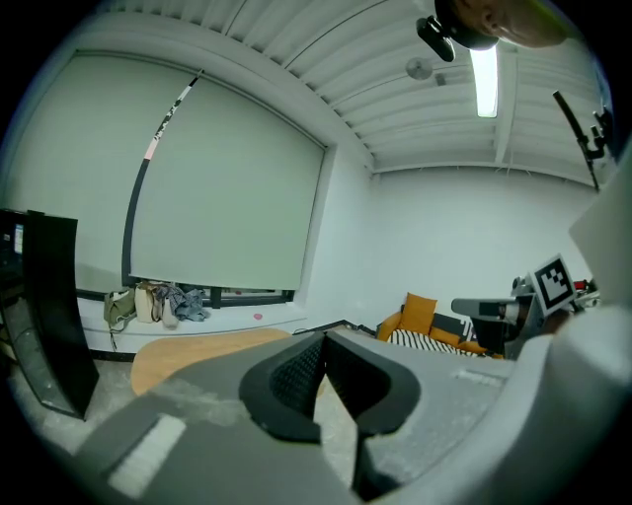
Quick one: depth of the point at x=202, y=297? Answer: Maybe 118.4 cm.
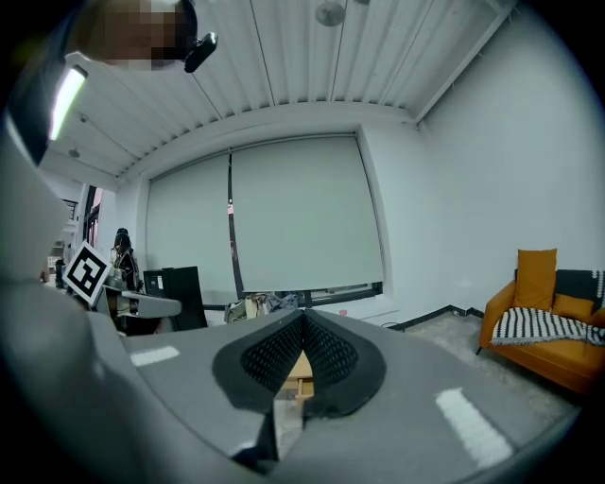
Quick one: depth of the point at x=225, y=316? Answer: Maybe 131.5 cm.
